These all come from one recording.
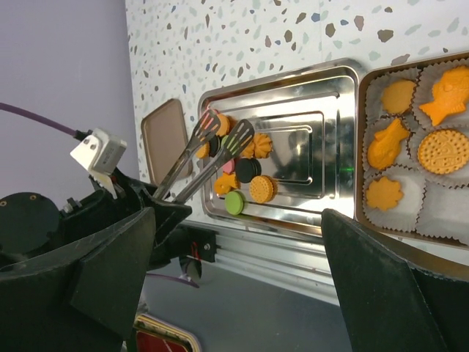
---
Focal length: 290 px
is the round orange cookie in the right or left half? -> Right
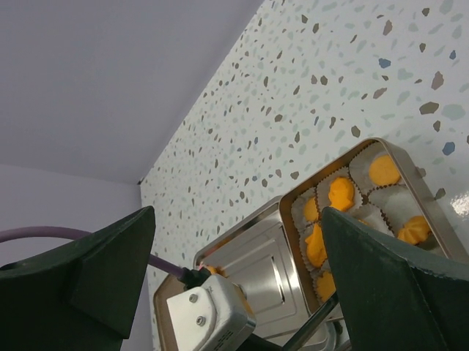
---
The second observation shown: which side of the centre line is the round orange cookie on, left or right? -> Right
